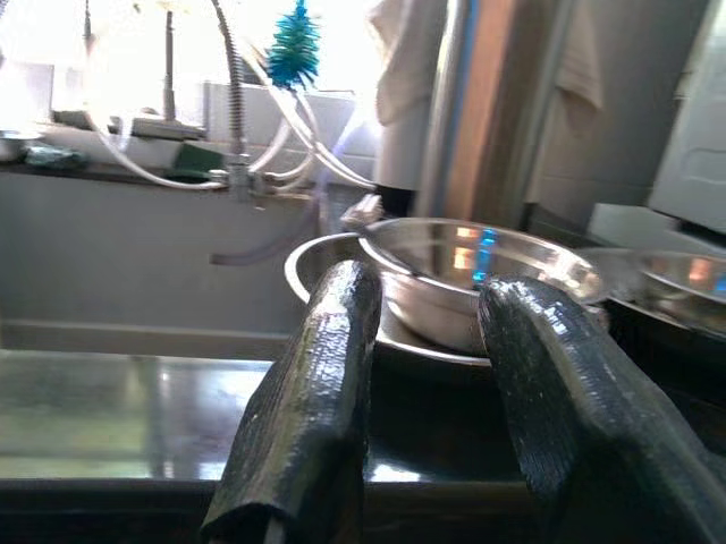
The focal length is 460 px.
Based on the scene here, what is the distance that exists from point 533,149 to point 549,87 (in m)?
0.056

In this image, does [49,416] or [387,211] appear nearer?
[49,416]

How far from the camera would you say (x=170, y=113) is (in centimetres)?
58.8

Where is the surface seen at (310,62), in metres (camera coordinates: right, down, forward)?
(-0.058, -0.212, 0.484)

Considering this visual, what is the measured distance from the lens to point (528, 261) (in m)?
0.306

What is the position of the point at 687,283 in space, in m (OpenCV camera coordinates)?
(0.239, 0.017, 0.332)

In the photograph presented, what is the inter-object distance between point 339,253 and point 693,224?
455mm

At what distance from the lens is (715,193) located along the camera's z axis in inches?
19.39

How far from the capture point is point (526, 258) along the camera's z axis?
12.08 inches

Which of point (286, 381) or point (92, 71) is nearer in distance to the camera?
point (286, 381)

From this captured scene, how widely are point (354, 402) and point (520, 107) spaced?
419 millimetres

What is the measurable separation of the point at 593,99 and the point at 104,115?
60.4 centimetres

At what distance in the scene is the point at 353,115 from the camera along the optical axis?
2.052ft

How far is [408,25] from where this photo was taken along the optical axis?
1.620 feet

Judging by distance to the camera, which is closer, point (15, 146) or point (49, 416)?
point (49, 416)

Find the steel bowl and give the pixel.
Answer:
(481, 272)

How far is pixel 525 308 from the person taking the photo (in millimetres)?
77

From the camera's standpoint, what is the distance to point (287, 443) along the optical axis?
0.055 meters
